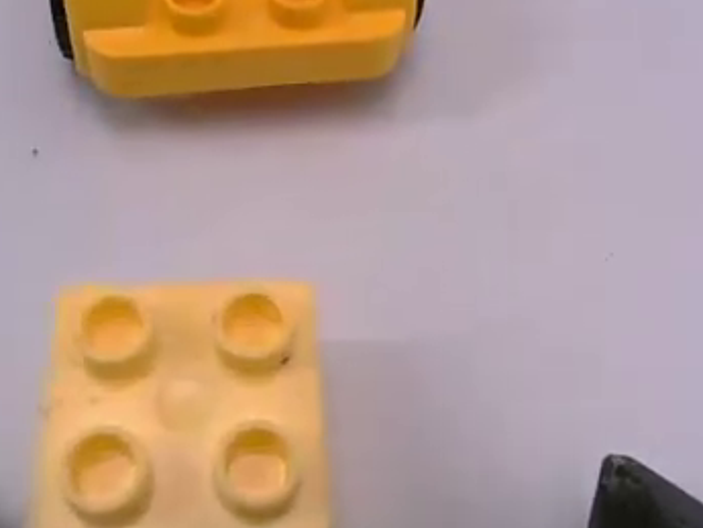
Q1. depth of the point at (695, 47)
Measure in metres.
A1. 0.160 m

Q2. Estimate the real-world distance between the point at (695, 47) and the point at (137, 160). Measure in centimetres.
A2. 11.0 cm

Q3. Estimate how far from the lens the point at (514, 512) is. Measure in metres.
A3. 0.111 m

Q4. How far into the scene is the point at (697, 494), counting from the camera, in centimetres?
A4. 11.5 cm

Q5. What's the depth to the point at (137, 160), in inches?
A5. 5.2 in

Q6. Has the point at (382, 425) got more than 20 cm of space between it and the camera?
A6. no

